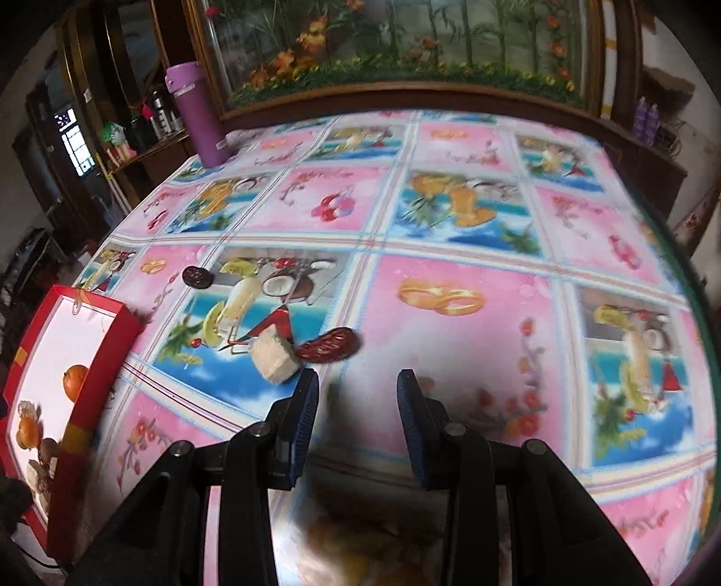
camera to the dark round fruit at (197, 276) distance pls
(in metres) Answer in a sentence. Seen from the camera, the dark round fruit at (197, 276) lies at a depth of 0.196 m.
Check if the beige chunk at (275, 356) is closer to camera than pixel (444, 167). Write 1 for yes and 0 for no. 1
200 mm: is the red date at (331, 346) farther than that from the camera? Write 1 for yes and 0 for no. 0
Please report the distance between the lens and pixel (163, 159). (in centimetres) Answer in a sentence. The camera is separated from pixel (163, 159) by 110.4 cm.
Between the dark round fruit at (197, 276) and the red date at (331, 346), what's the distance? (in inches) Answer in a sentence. Between the dark round fruit at (197, 276) and the red date at (331, 346), the distance is 5.3 in.
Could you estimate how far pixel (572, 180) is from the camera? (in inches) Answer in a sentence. The range from the camera to pixel (572, 180) is 9.6 in.
